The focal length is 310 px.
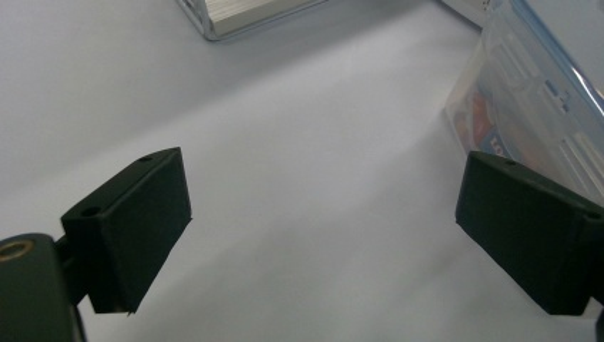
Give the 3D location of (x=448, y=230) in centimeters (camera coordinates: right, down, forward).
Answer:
(6.4, 2.6, 13.4)

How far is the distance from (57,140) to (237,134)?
91 mm

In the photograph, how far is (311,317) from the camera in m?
0.116

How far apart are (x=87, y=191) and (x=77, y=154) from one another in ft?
0.077

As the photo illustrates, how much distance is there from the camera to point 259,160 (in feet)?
0.494

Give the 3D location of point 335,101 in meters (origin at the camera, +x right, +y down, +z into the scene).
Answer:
(0.019, -0.038, 0.170)

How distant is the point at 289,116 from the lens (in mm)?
164

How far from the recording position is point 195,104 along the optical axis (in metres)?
0.168

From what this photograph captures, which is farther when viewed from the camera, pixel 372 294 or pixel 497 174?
pixel 372 294

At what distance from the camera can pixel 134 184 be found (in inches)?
2.81

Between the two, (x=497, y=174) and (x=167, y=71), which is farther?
(x=167, y=71)

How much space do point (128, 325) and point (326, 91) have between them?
5.58 inches

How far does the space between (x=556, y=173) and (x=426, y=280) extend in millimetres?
60

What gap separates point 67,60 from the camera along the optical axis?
184 mm

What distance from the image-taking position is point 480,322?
4.55 inches

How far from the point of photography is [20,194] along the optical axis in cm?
14.0

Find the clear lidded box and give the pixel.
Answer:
[526,107]

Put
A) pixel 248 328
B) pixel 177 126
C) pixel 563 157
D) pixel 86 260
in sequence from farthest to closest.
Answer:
pixel 177 126
pixel 248 328
pixel 563 157
pixel 86 260
